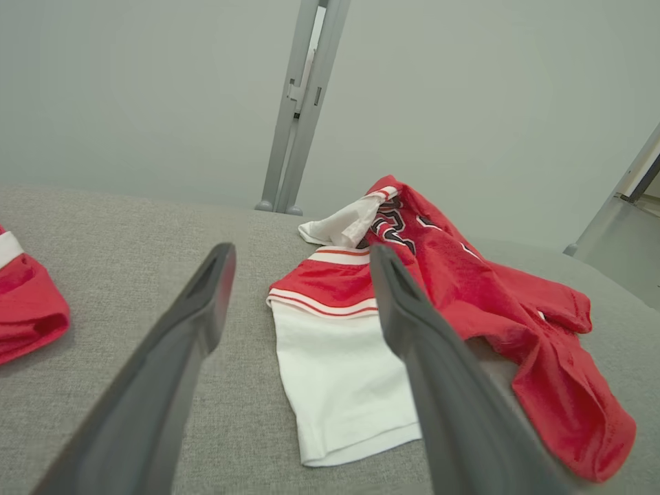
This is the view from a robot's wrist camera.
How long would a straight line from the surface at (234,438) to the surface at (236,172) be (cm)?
Straight line: 60.1 cm.
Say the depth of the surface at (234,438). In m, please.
Around 0.184 m.
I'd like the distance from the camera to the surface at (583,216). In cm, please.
About 107.9 cm from the camera.
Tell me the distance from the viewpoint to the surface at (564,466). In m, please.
0.238 m.
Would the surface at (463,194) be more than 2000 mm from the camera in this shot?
no
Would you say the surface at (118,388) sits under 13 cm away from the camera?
yes
